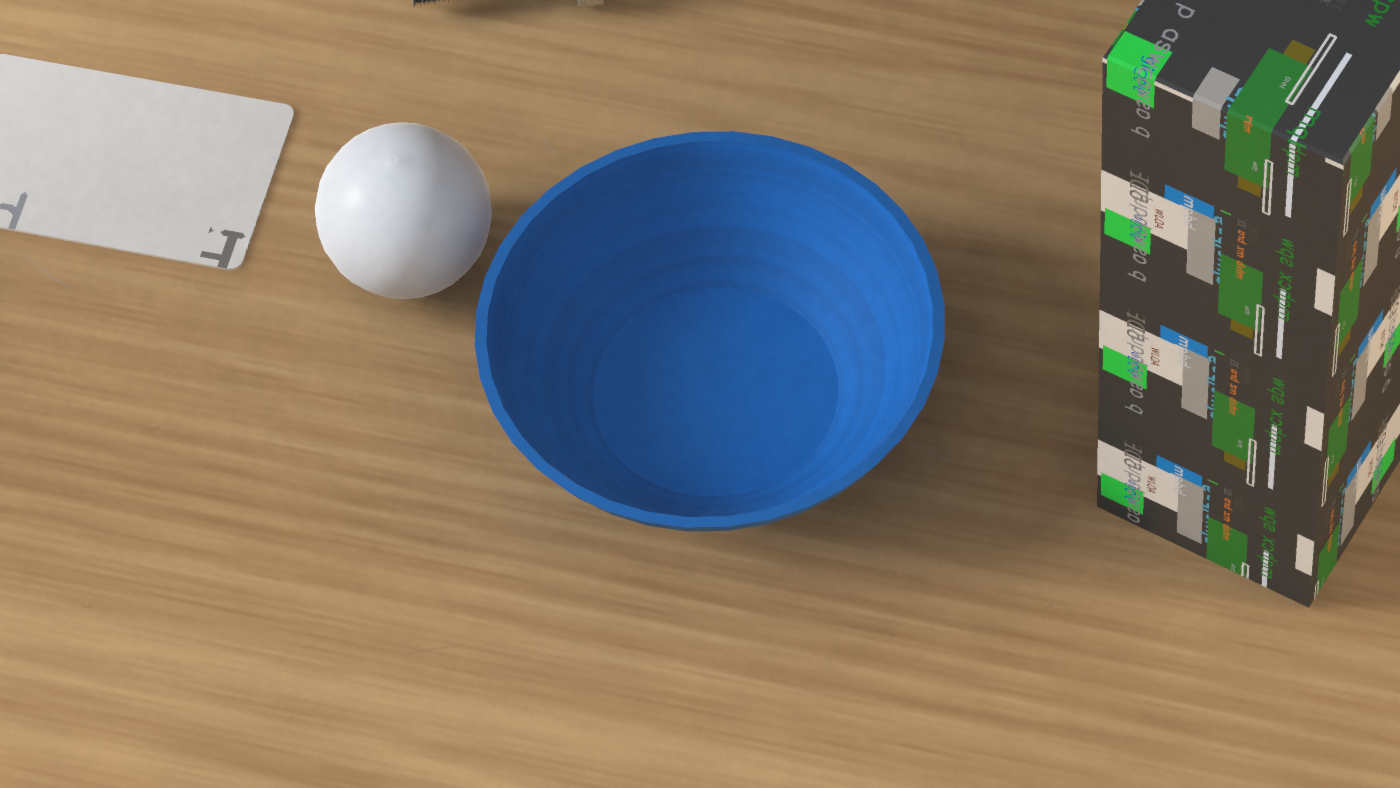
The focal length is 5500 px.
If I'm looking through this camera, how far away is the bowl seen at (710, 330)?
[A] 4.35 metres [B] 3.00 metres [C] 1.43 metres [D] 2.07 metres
[C] 1.43 metres

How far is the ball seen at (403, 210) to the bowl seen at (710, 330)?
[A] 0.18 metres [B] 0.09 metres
[B] 0.09 metres

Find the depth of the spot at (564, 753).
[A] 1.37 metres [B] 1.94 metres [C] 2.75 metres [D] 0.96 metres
[A] 1.37 metres

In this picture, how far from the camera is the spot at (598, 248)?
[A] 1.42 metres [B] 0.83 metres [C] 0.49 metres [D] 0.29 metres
[A] 1.42 metres

